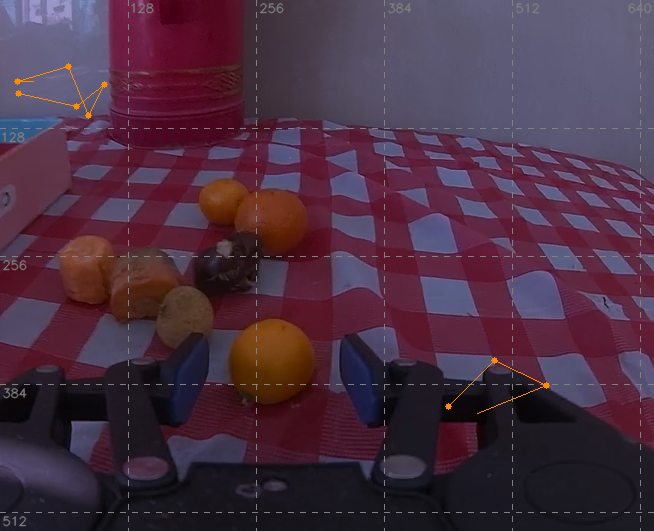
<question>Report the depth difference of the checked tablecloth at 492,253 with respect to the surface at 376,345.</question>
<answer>Looks like 79 mm.</answer>
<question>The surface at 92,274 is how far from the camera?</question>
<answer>Maybe 192 mm.</answer>
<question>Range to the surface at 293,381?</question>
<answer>I'd estimate 157 mm.</answer>
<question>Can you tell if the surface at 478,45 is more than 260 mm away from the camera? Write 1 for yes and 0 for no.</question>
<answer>1</answer>
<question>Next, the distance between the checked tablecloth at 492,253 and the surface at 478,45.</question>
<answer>That's roughly 363 mm.</answer>
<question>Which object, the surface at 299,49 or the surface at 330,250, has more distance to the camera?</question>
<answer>I think the surface at 299,49.</answer>
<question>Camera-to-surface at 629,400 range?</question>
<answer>Its depth is about 173 mm.</answer>
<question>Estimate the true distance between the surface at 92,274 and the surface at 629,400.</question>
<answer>Around 277 mm, point to point.</answer>
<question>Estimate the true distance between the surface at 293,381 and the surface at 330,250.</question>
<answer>It's about 112 mm.</answer>
